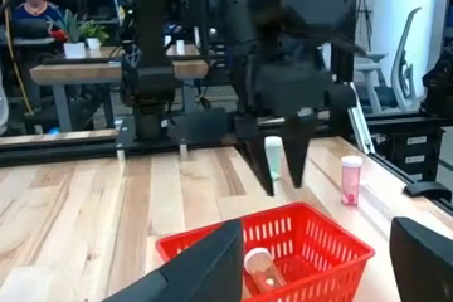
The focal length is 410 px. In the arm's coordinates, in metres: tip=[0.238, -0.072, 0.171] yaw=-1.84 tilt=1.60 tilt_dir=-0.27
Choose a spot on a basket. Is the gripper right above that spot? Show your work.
Basket: pixel (321, 256)
Going straight down, the gripper lands: below the picture
Error right in the picture ~ 0.027 m
Error up in the picture ~ 0.245 m
Picture right, in the arm's axes = (cos(yaw), sin(yaw)) = (cos(-1.84), sin(-1.84)) = (-0.266, -0.964)
Picture up, in the arm's axes = (-sin(yaw), cos(yaw)) = (0.964, -0.266)
Move = error right * picture right + error up * picture up = 0.027 * (-0.266, -0.964) + 0.245 * (0.964, -0.266) = (0.229, -0.091) m
New position = tip + move = (0.238, -0.072) + (0.229, -0.091) = (0.467, -0.163) m
Distance to move = sqrt(0.229**2 + (-0.091)**2) = 0.246 m
Lined up (within 0.02 m)? 0.246 >= 0.02, so no
